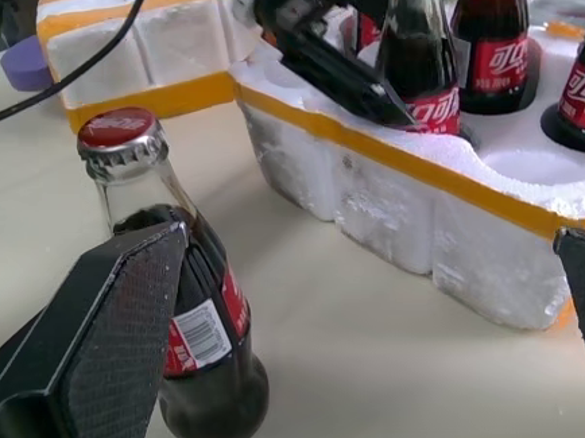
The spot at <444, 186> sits 26.4 centimeters from the camera.
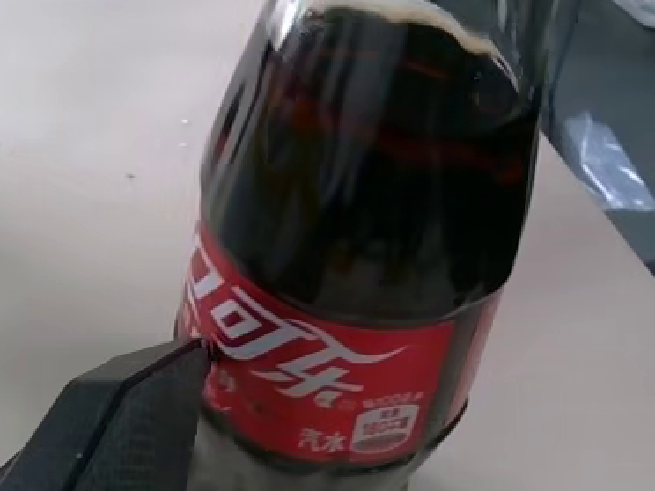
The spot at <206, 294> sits 10.4 centimeters from the camera.
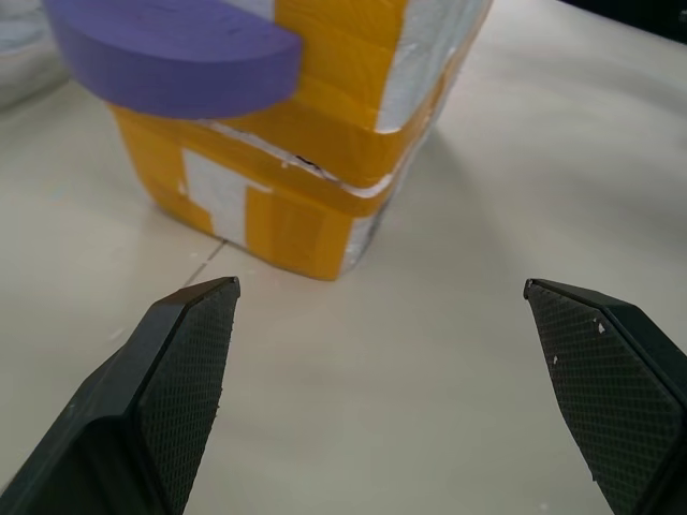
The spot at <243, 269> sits 27.2 centimeters from the camera.
